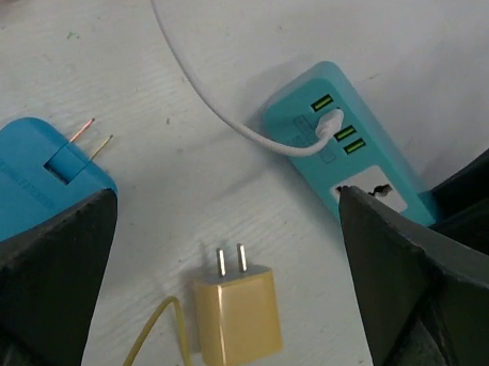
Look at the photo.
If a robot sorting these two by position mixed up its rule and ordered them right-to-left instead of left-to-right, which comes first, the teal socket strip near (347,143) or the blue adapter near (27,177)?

The teal socket strip

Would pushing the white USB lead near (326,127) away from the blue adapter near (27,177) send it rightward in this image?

Yes

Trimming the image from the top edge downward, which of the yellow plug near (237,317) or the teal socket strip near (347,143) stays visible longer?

The yellow plug

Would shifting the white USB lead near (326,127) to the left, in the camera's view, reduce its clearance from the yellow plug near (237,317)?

Yes

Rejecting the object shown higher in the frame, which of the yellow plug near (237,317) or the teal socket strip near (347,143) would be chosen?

The yellow plug

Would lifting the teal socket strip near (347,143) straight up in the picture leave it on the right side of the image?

Yes

